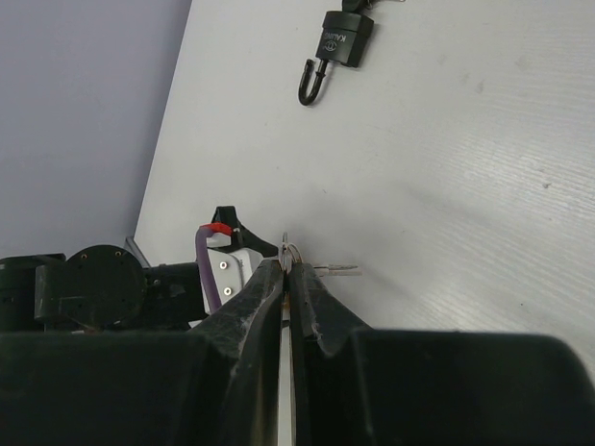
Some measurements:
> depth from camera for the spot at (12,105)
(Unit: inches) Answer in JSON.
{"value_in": 25.0}
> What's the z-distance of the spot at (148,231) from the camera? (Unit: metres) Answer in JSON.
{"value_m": 0.782}
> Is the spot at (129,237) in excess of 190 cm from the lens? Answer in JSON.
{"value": false}
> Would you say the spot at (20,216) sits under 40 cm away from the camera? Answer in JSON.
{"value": false}
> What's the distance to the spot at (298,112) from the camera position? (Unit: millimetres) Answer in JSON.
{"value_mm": 457}
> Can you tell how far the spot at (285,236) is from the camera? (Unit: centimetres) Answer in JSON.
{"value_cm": 44.3}
